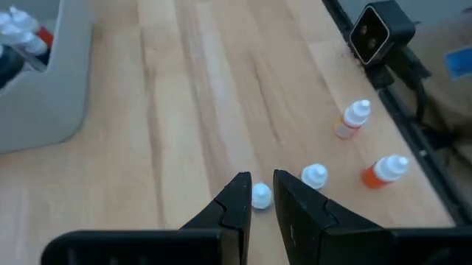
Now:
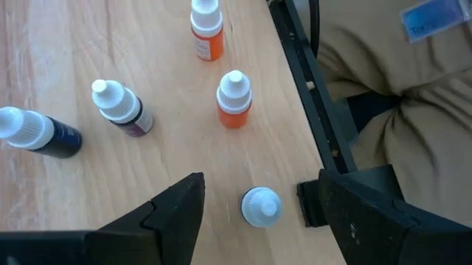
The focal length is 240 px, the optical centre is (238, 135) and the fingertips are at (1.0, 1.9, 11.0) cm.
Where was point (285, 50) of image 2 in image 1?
[398, 126]
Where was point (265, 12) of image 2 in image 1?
[377, 101]
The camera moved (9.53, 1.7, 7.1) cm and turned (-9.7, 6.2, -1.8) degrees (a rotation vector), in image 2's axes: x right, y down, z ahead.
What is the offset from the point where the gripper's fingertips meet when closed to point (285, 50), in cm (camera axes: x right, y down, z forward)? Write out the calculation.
Same point in image 1: (398, 126)
Lens distortion: small
Corrected for the turn = (398, 126) rotated by (9.7, -6.2, 1.8) degrees = (366, 91)
Shift in x = 366 - 285 = 81 px
Pixels from centre = 366 - 238 = 128 px
Depth = (focal length * move right - pixels from centre * move ahead) / shift = (240 * 9.53 - 128 * 7.1) / 81 = (2287.2 - 908.8) / 81 = 1378.4 / 81 = 17.0 cm
Right of the camera = (x - centre x) * depth / focal length = (285 - 238) * 17.0 / 240 = 3.3 cm
Down from the camera = (y - centre y) * depth / focal length = (50 - 135) * 17.0 / 240 = -6.0 cm
From the fingertips = (right, down, depth) - fingertips = (3.3, -6.0, 17.0) - (1.0, 1.9, 11.0) = (2.3, -7.9, 6.0) cm
If I closed now, would that point be between the fingertips? no
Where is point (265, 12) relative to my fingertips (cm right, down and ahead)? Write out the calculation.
Same point in image 1: (377, 101)
Lens distortion: small
Corrected for the turn = (377, 101) rotated by (9.7, -6.2, 1.8) degrees = (350, 65)
Shift in x = 350 - 265 = 85 px
Pixels from centre = 350 - 238 = 112 px
Depth = (focal length * move right - pixels from centre * move ahead) / shift = (240 * 9.53 - 112 * 7.1) / 85 = (2287.2 - 795.2) / 85 = 1492 / 85 = 17.6 cm
Right of the camera = (x - centre x) * depth / focal length = (265 - 238) * 17.6 / 240 = 2.0 cm
Down from the camera = (y - centre y) * depth / focal length = (12 - 135) * 17.6 / 240 = -9.0 cm
From the fingertips = (right, down, depth) - fingertips = (2.0, -9.0, 17.6) - (1.0, 1.9, 11.0) = (1.0, -10.9, 6.6) cm
If I closed now, would that point be between the fingertips? no
